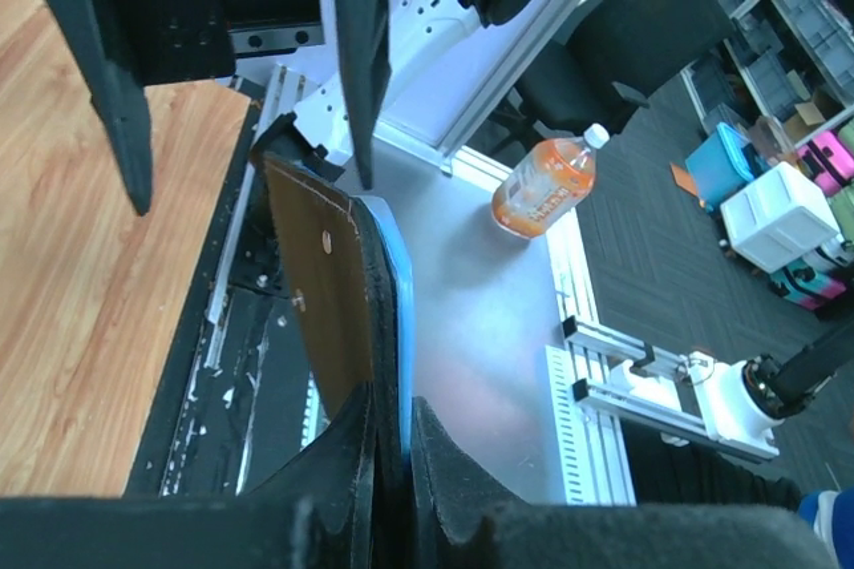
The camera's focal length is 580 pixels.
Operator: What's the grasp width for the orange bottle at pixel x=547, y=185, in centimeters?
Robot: 11
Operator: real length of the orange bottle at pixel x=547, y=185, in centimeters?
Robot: 20
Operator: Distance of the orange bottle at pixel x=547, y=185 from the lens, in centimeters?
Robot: 85
